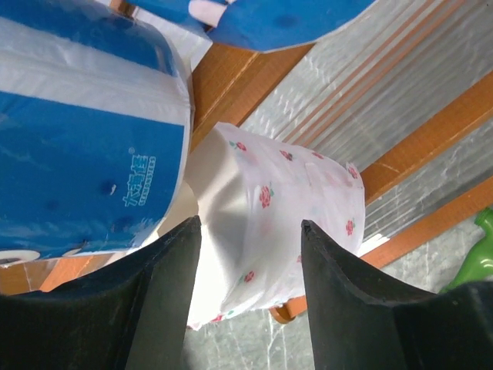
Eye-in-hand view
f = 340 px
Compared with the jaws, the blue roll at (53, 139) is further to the left in the image.
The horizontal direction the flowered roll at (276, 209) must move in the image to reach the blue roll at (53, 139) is left.
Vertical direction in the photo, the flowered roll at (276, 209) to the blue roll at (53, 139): up.
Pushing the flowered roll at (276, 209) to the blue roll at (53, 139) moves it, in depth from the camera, closer
